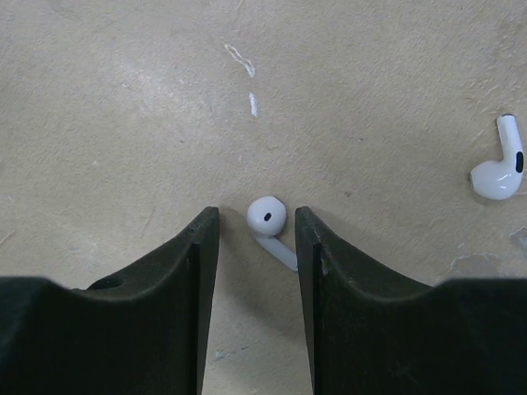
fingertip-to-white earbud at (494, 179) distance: 9.2 centimeters
